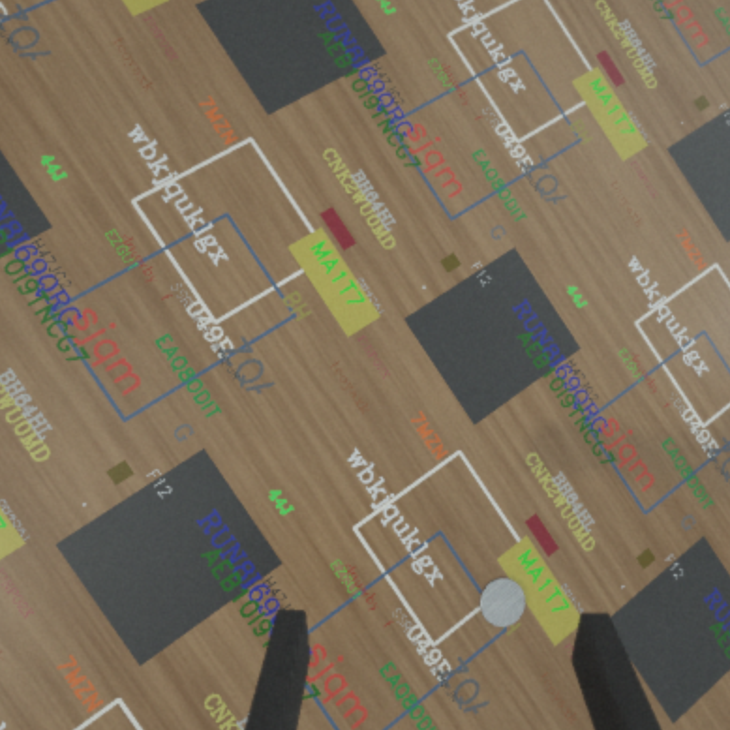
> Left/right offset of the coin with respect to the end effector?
right: 1.3 in
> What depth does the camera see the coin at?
about 8.6 in
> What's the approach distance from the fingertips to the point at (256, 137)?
about 6.1 in
